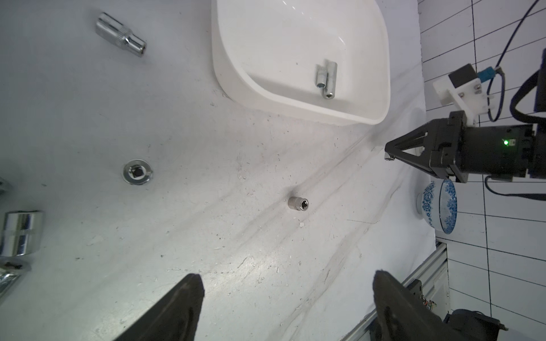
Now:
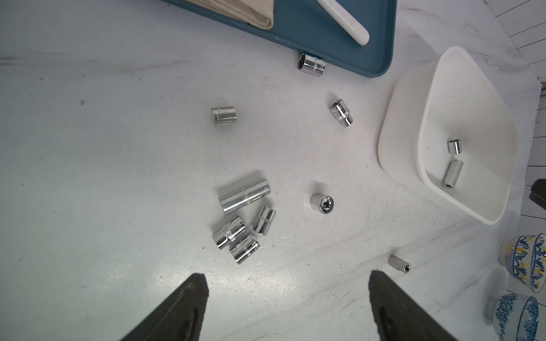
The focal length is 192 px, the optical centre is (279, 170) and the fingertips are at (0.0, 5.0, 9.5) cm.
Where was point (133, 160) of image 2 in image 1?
out of view
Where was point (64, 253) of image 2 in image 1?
out of view
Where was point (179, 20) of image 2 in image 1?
out of view
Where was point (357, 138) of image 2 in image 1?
[178, 71]
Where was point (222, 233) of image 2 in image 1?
out of view
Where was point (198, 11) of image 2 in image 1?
out of view
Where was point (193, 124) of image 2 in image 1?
out of view
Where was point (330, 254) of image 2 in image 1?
[195, 229]
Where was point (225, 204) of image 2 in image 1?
out of view
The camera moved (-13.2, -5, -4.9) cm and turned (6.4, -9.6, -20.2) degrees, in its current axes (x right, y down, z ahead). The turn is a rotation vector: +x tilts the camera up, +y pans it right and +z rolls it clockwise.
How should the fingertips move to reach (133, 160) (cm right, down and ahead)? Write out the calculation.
In image 1: out of view, so can't triangulate
Depth ≈ 15.2 cm
Right of the camera ≈ -11.7 cm
Down from the camera ≈ -0.7 cm
From the fingertips = (right, down, depth) - fingertips = (-11.7, -0.7, 15.2) - (0.0, 5.0, 9.5) = (-11.7, -5.7, 5.7) cm
Between the fingers? no
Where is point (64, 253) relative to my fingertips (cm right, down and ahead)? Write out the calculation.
In image 1: out of view, so can't triangulate
Depth ≈ 13.8 cm
Right of the camera ≈ -15.5 cm
Down from the camera ≈ 5.6 cm
From the fingertips = (right, down, depth) - fingertips = (-15.5, 5.6, 13.8) - (0.0, 5.0, 9.5) = (-15.5, 0.6, 4.3) cm
Between the fingers? no
